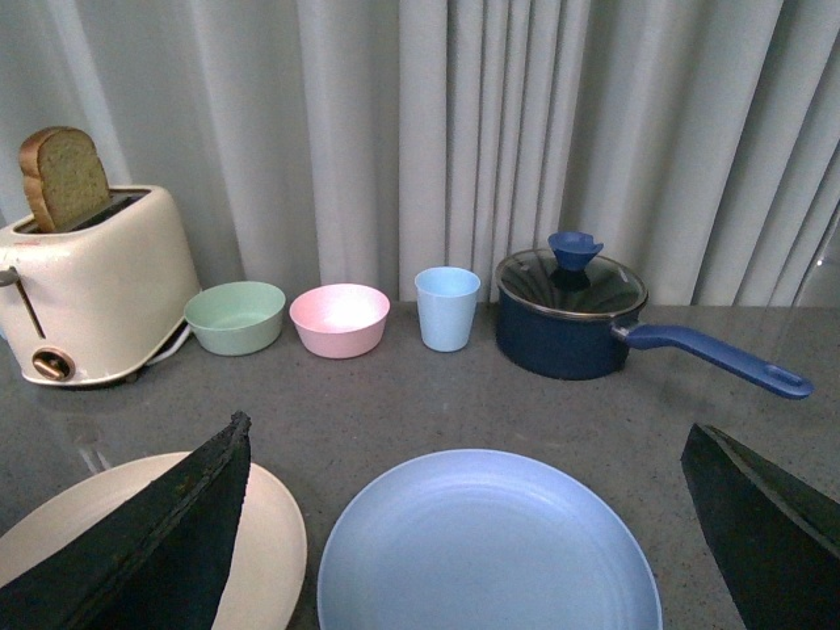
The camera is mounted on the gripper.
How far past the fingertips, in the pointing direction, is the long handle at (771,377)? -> Around 27.0 centimeters to go.
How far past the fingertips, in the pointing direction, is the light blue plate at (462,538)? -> Around 18.1 centimeters to go.
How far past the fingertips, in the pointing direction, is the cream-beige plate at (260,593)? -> Around 13.3 centimeters to go.
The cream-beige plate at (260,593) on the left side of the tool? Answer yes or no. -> yes
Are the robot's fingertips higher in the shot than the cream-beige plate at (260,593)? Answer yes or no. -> Yes.
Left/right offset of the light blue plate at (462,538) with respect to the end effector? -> Probably 2.3 centimeters to the right.
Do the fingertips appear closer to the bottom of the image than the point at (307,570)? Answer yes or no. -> No.
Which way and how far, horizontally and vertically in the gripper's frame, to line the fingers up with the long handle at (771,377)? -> It's 27.9 centimeters to the right and 18.3 centimeters down in the gripper's frame.
